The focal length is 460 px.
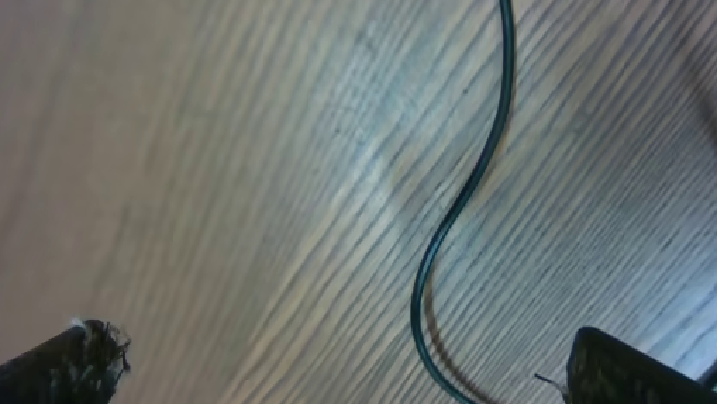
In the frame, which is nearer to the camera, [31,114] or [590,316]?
[590,316]

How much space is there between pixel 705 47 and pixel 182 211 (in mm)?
282

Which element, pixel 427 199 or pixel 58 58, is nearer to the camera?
pixel 427 199

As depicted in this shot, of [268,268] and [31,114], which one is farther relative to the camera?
[31,114]

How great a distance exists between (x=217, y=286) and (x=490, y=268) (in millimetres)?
166

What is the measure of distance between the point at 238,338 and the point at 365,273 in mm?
99

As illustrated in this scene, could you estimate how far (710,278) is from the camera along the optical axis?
0.675 feet

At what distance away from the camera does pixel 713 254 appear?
0.204 meters

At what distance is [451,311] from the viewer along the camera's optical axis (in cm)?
24.5

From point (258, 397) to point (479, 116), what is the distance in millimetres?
220

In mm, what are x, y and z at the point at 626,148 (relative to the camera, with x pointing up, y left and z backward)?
(24, -120, -205)

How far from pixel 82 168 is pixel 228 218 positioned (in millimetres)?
117

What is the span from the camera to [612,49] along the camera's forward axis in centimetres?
19.9

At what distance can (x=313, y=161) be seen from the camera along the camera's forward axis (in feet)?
0.828

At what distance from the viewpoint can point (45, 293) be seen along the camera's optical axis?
338 mm

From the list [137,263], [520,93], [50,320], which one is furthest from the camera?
[50,320]

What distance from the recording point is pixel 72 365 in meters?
0.077

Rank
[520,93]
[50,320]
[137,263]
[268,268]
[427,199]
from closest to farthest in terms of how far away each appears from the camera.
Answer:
1. [520,93]
2. [427,199]
3. [268,268]
4. [137,263]
5. [50,320]

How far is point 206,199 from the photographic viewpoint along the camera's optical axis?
0.914 ft

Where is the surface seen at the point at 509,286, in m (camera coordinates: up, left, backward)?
(-0.042, -0.076, -0.233)

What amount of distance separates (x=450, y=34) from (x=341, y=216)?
110 millimetres

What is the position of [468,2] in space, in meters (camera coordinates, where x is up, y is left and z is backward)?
(0.095, -0.052, -0.213)

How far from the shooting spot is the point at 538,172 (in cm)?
21.9
